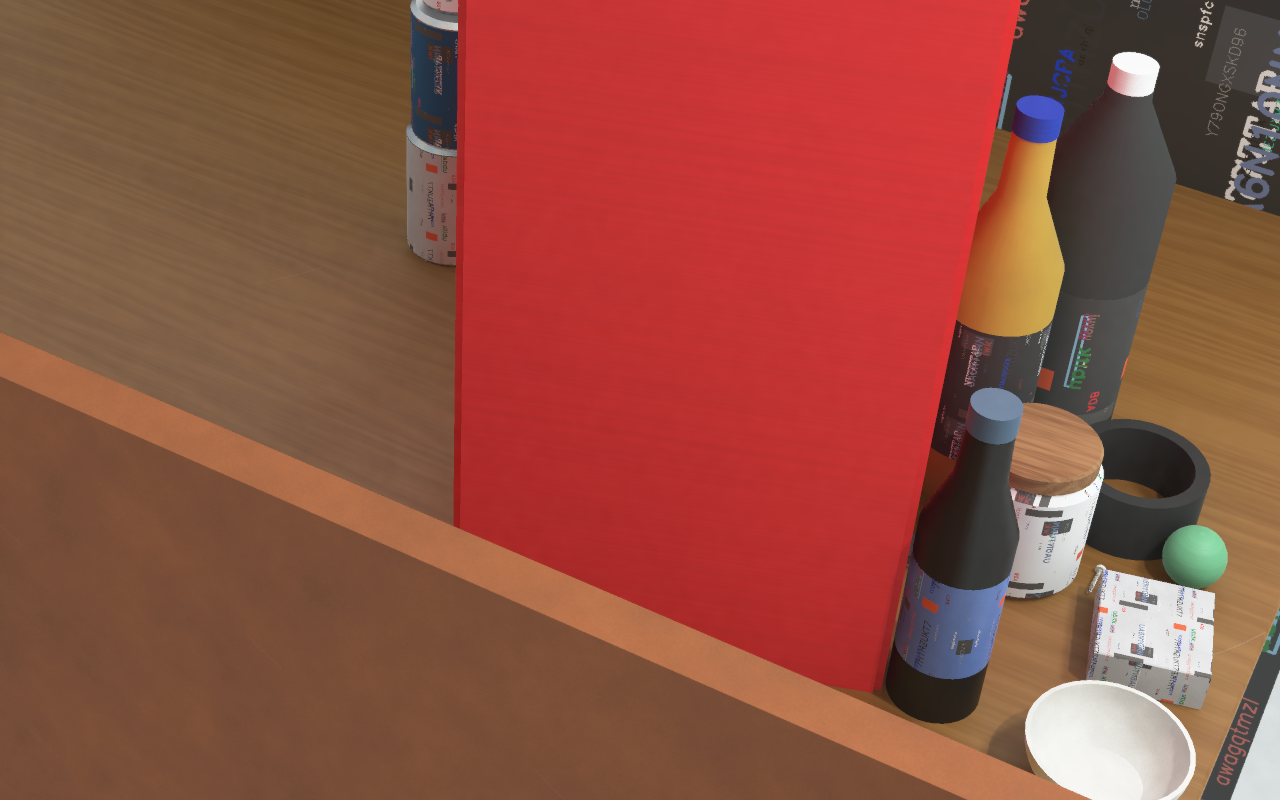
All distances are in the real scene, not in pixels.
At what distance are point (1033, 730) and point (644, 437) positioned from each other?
0.981ft

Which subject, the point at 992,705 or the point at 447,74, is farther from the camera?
the point at 447,74

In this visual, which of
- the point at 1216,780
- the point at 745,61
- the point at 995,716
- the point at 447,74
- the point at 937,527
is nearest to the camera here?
the point at 745,61

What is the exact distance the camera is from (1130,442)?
141.1 cm

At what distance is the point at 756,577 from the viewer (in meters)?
1.207

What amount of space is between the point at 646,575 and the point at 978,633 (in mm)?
205

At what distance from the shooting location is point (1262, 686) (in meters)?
2.015

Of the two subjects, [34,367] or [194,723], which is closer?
[34,367]

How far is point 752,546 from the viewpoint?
3.910 ft

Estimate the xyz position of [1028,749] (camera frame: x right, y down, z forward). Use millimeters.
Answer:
(230, 207, 1172)

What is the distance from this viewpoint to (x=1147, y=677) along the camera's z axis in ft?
4.104

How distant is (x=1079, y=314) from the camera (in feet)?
4.413

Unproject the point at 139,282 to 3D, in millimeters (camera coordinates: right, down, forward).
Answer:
(-391, -92, 1544)

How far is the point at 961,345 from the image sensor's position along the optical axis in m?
1.322

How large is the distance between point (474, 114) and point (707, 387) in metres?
0.208

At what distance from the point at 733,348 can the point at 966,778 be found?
0.532 metres

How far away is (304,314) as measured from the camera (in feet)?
5.003
